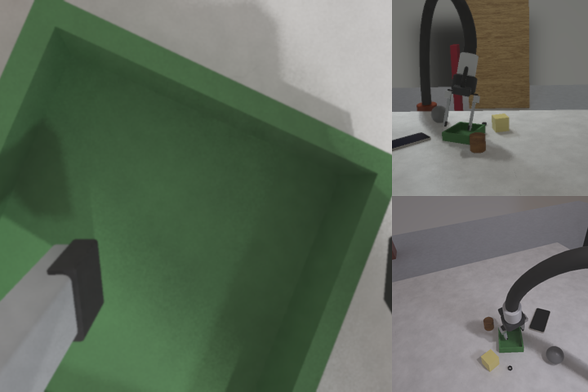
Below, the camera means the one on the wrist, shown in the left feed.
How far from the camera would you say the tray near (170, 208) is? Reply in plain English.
6 in or so.

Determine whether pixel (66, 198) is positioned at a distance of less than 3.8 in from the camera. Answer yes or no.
no

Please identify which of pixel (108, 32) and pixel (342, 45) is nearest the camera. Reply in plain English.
Pretty sure it's pixel (108, 32).

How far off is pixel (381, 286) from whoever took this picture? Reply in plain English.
Close to 6 in.

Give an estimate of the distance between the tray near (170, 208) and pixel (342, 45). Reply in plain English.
About 3 in.

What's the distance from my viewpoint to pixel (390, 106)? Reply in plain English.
Maybe 6 in.

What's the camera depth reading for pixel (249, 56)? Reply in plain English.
I'd say 6 in.

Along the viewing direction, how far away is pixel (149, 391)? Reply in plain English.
Somewhere near 6 in.

